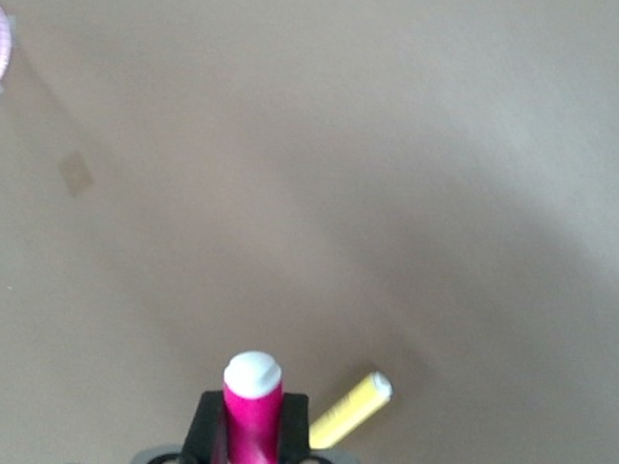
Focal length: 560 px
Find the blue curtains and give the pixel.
I'd need a view that shows the blue curtains, and this one doesn't.
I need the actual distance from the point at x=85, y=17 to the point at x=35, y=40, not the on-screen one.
The vector from the point at x=85, y=17 to the point at x=35, y=40 has a length of 0.049 meters.
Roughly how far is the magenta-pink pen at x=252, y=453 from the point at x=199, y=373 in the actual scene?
The magenta-pink pen at x=252, y=453 and the point at x=199, y=373 are 0.252 meters apart.
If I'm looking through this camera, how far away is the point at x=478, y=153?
Looking through the camera, the point at x=478, y=153 is about 0.316 meters away.
